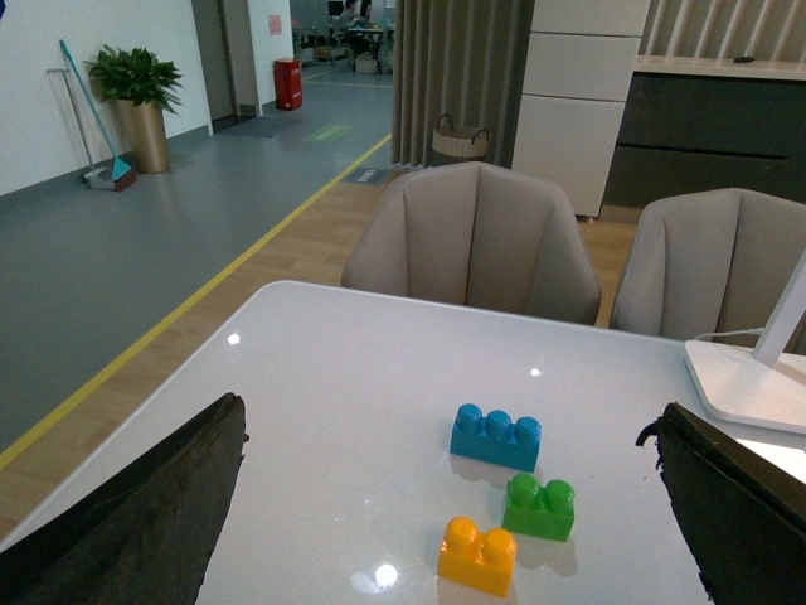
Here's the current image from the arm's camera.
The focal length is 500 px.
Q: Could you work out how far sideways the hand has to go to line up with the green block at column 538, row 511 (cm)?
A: 11.9 right
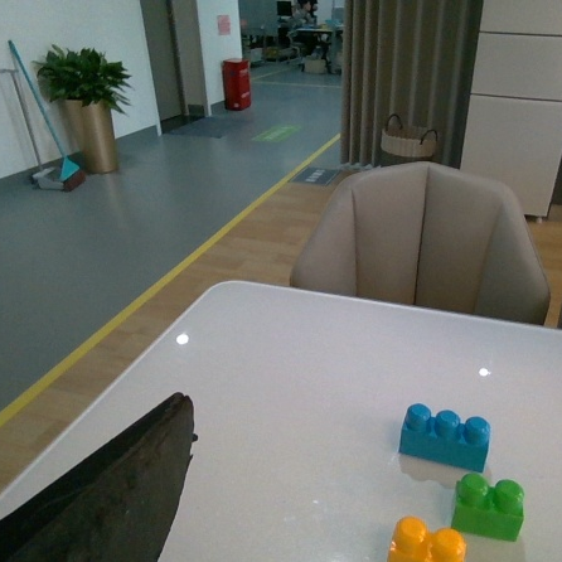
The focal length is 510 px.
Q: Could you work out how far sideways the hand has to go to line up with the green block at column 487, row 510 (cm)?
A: 11.9 right
